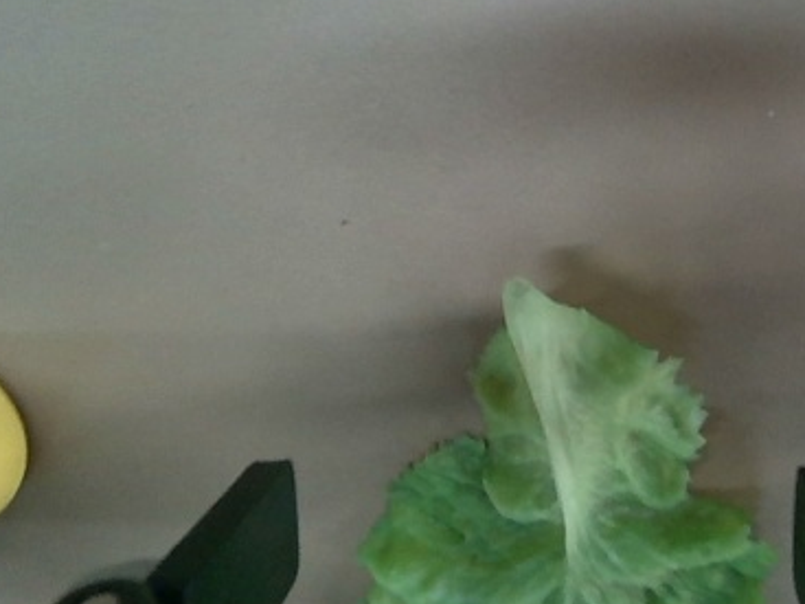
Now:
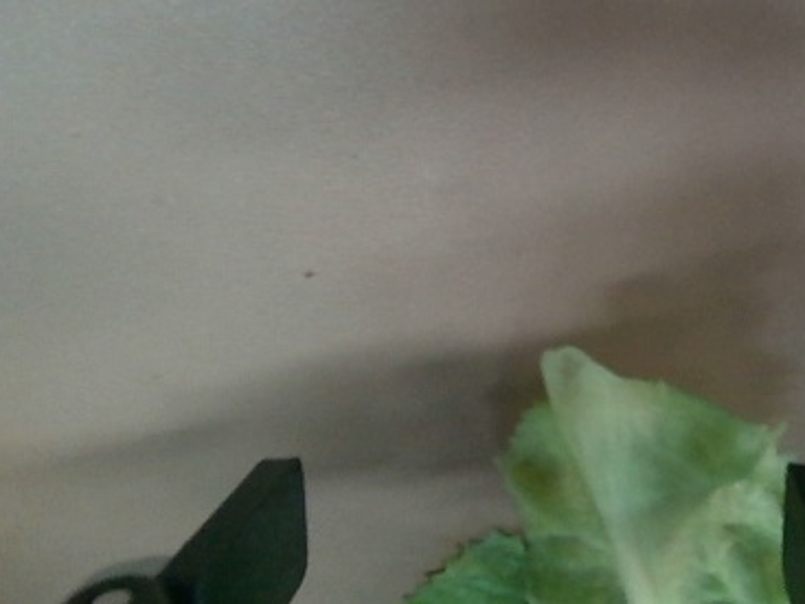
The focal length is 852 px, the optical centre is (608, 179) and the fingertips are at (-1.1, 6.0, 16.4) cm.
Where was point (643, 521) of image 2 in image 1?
[567, 416]
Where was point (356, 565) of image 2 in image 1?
[356, 451]
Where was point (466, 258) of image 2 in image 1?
[459, 220]
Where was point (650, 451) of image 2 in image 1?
[573, 360]
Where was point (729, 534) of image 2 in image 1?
[634, 442]
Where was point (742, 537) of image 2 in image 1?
[645, 445]
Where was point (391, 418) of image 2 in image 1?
[392, 341]
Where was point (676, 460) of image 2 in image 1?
[592, 369]
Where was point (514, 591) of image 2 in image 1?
[475, 483]
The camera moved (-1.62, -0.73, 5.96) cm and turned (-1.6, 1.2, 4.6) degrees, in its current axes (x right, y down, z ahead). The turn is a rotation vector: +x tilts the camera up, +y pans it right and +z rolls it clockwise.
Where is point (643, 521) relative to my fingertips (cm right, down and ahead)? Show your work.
Match in image 1: (567, 416)
Lens distortion: small
Without the rotation = (567, 416) rotated by (1.6, -1.2, -4.6) degrees = (568, 394)
Shift in y = 394 − 521 = -127 px
Pixels from centre = 394 − 179 = 215 px
Depth = (focal length × move down − pixels from centre × move ahead) / shift = (852 × (-0.73) − 215 × 5.96) / (-127) = (-621.96 − 1281.4) / (-127) = -1903.36 / (-127) = 15.0 cm
Right of the camera = (x − centre x) × depth / focal length = (643 − 608) × 15.0 / 852 = 0.6 cm
Down from the camera = (y − centre y) × depth / focal length = (521 − 179) × 15.0 / 852 = 6.0 cm
From the fingertips = (right, down, depth) − fingertips = (0.6, 6.0, 15.0) − (-1.1, 6.0, 16.4) = (1.7, 0.0, -1.4) cm
Is that point where the fingertips would close? yes
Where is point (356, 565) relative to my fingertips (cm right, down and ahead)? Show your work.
Match in image 1: (356, 451)
Lens distortion: small
Without the rotation = (356, 451) rotated by (1.6, -1.2, -4.6) degrees = (360, 447)
Shift in y = 447 − 565 = -118 px
Pixels from centre = 447 − 179 = 268 px
Depth = (focal length × move down − pixels from centre × move ahead) / shift = (852 × (-0.73) − 268 × 5.96) / (-118) = (-621.96 − 1597.28) / (-118) = -2219.24 / (-118) = 18.8 cm
Right of the camera = (x − centre x) × depth / focal length = (356 − 608) × 18.8 / 852 = -5.6 cm
Down from the camera = (y − centre y) × depth / focal length = (565 − 179) × 18.8 / 852 = 8.5 cm
From the fingertips = (right, down, depth) − fingertips = (-5.6, 8.5, 18.8) − (-1.1, 6.0, 16.4) = (-4.5, 2.5, 2.4) cm
Is that point where the fingertips would close? no
